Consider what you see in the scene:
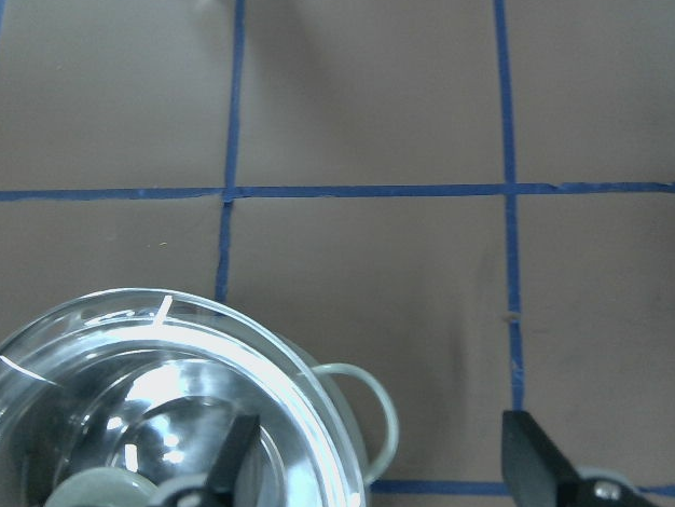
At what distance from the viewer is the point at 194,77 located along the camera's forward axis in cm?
46.0

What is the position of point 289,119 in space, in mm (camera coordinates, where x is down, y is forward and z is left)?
(-119, 446, 43)

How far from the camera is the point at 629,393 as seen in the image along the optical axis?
15.10 inches

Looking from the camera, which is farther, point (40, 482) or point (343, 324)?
point (343, 324)

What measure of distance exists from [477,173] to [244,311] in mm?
228

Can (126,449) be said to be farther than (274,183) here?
No

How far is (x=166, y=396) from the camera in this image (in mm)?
367

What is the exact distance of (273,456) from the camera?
0.36m

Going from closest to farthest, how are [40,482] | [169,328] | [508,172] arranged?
[169,328], [40,482], [508,172]

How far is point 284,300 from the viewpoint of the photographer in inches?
16.41

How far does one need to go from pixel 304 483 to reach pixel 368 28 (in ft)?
1.26

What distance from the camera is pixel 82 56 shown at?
1.552 ft

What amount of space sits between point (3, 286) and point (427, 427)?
37.9 cm

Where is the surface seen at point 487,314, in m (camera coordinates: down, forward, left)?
(0.049, 0.402, -0.121)

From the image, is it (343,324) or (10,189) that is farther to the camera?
(10,189)

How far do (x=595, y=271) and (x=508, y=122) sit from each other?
5.66 inches

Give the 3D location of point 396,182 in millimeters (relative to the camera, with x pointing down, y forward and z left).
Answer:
(-60, 428, -50)

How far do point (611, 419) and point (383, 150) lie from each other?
0.28 m

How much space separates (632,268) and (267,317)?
0.977ft

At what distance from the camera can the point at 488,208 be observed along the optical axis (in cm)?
41.8

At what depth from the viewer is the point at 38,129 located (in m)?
0.46

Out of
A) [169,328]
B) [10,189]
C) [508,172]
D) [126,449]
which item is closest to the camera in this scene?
[169,328]

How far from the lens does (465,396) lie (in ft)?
1.29
